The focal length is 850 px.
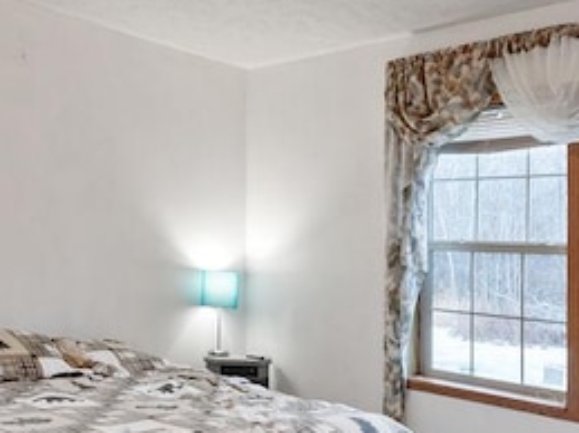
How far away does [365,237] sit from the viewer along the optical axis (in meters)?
4.75

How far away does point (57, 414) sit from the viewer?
3.18m

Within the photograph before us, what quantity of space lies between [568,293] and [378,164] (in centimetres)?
122

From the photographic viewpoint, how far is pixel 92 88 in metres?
4.90

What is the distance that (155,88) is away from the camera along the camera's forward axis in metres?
5.16

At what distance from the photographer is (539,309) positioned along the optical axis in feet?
13.5

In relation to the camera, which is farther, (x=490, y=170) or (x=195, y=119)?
(x=195, y=119)

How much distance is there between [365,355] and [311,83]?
1617 millimetres

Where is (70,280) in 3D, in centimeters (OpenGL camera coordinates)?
(-126, -37, -477)

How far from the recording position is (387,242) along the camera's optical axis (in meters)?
4.54

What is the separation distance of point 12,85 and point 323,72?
178 cm

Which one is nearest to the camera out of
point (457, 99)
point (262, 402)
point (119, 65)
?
point (262, 402)

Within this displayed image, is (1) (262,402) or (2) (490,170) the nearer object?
(1) (262,402)

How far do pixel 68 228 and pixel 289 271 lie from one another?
4.47 feet

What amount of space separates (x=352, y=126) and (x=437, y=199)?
0.65 meters

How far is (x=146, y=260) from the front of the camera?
5112 mm

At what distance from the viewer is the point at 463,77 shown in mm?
4195

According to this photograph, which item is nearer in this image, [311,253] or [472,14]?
[472,14]

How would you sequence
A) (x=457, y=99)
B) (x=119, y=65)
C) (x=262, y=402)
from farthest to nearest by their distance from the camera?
1. (x=119, y=65)
2. (x=457, y=99)
3. (x=262, y=402)

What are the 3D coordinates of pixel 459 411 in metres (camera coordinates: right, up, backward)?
(0.81, -0.95, -4.28)

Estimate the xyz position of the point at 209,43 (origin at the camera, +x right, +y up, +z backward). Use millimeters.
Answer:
(-488, 1033, -5076)

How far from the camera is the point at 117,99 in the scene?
16.4 ft

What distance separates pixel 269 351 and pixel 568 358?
1.96 meters
